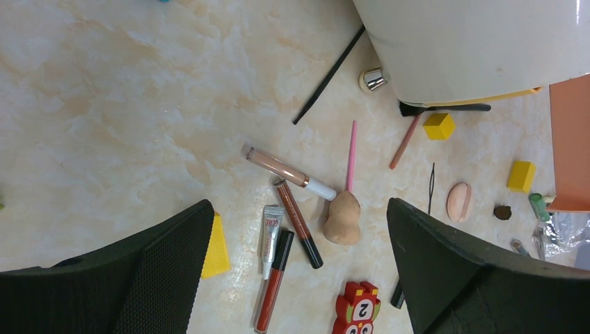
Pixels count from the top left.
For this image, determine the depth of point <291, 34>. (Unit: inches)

11.4 inches.

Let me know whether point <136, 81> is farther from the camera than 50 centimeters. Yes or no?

No.

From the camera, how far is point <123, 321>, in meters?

0.074 meters.

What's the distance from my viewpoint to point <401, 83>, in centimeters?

27.1 centimeters.

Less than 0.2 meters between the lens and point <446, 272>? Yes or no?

Yes.

